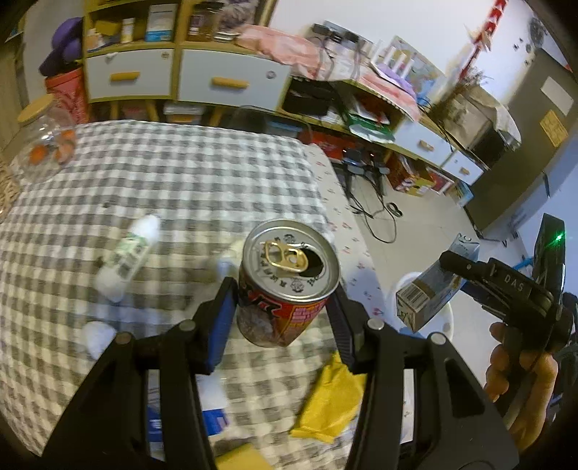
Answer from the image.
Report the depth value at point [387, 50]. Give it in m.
0.679 metres

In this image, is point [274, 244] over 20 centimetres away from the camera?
No

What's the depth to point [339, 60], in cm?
62.1 centimetres

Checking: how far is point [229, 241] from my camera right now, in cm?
27.3 centimetres

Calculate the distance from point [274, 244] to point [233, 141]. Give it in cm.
33.0 centimetres

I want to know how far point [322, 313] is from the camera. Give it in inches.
10.0 inches

